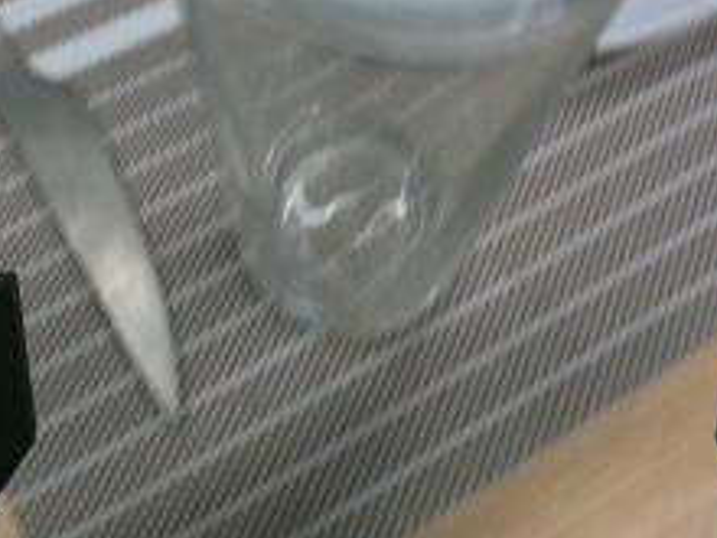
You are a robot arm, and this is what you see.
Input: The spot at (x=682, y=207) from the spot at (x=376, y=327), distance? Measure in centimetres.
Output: around 8.7 cm
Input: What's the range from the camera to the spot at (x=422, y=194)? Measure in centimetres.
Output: around 18.8 cm
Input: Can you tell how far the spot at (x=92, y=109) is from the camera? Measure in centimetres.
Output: around 19.3 cm
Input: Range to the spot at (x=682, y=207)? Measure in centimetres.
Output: around 19.1 cm
